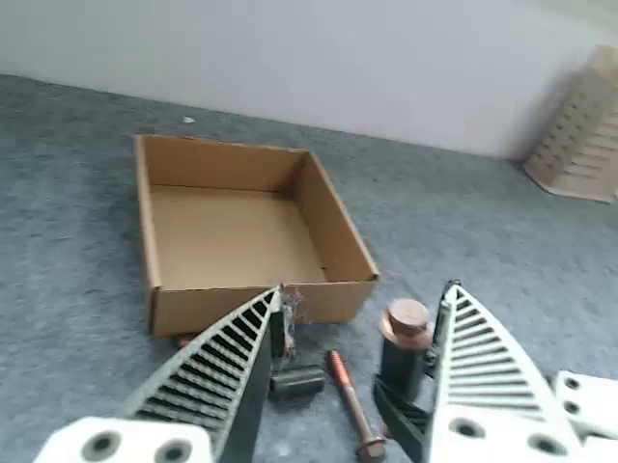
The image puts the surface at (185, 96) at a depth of 47.9 centimetres.
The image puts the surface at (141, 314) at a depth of 28.7 centimetres.
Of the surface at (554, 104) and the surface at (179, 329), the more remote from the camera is the surface at (554, 104).
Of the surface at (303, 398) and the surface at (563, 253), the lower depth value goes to the surface at (303, 398).
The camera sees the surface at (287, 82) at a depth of 49.4 centimetres.
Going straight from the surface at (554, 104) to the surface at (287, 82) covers 38.3 centimetres.
